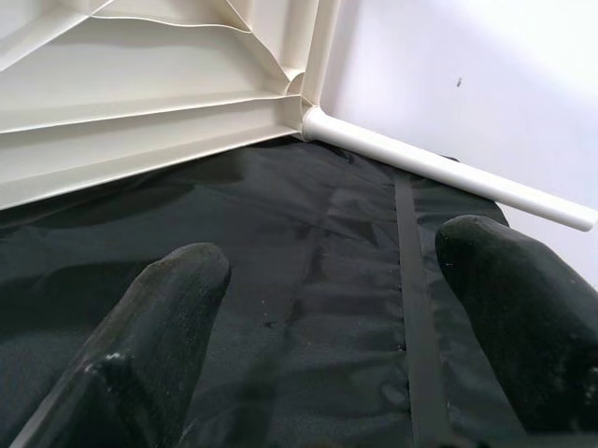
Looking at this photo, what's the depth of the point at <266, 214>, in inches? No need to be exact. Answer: 12
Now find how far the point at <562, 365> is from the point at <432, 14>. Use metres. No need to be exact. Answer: 0.55
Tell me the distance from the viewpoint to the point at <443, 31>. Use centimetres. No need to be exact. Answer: 51
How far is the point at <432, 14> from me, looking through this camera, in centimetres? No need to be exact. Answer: 50
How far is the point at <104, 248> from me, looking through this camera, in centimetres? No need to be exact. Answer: 23
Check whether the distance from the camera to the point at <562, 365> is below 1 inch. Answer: No
